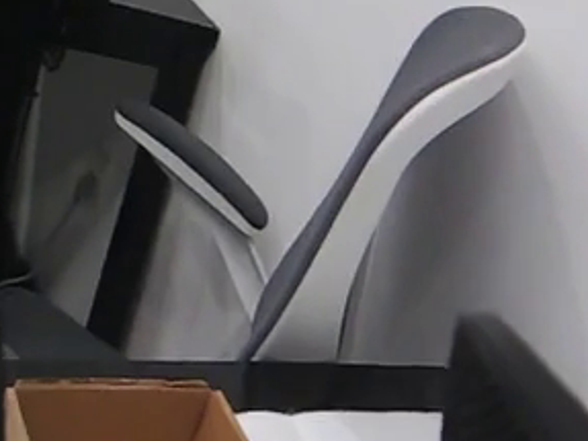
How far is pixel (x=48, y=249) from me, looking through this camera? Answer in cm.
133.1 cm
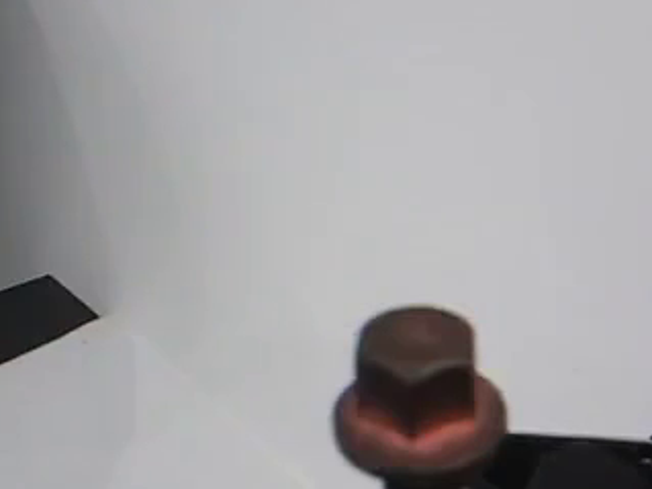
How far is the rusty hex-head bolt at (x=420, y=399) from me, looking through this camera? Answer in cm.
9.6 cm
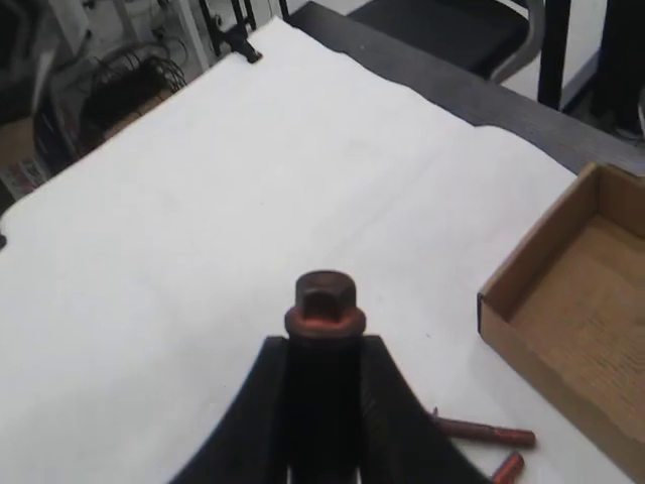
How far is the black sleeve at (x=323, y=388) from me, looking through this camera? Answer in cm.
10.7 cm
